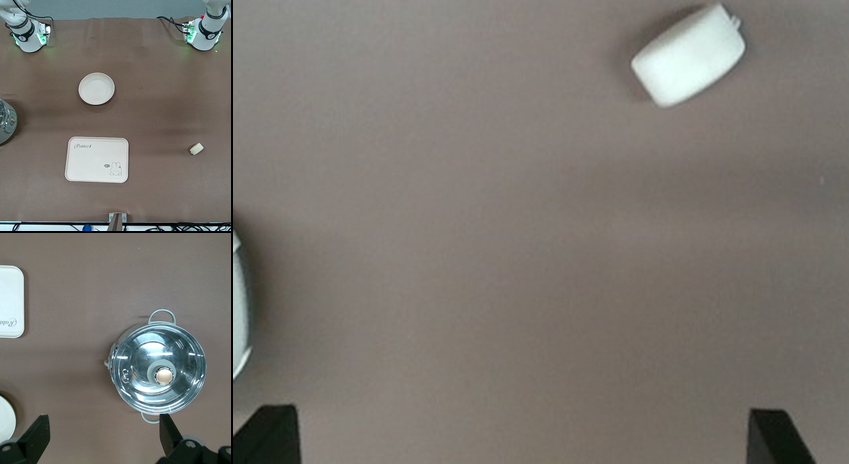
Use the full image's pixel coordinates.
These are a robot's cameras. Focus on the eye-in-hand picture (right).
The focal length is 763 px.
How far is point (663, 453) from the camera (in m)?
0.532
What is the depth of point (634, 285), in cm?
50.1
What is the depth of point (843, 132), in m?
0.480
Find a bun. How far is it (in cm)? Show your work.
Pixel: (690, 58)
Edges: (646, 89), (739, 19)
Size in the image = sqrt((739 - 646)**2 + (89 - 19)**2) = 116 px
True size ~ 6.7 cm
Distance = focal length * true size / size in the image = 763 * 6.7 / 116 = 44.1 cm
